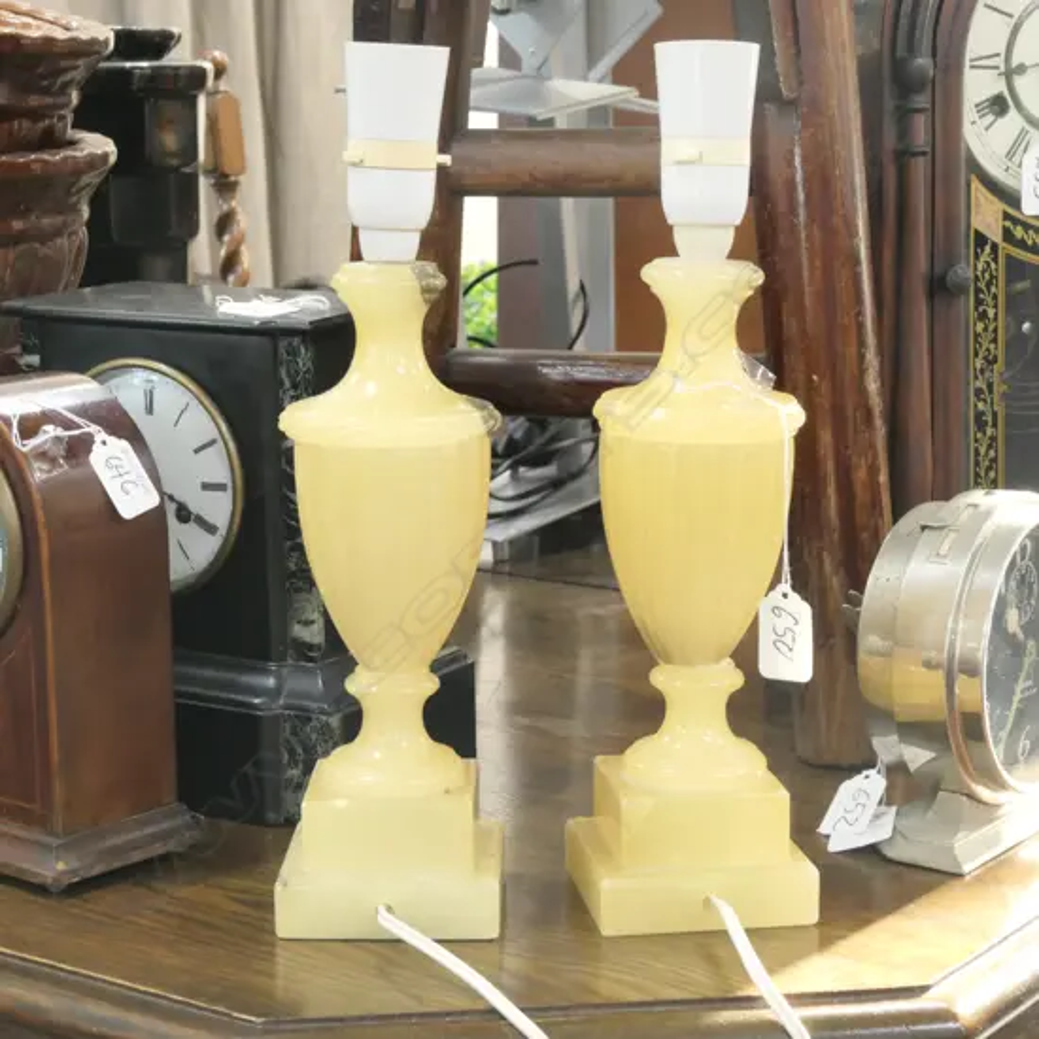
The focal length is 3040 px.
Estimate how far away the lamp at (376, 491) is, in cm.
134.9
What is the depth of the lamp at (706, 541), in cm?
135.9
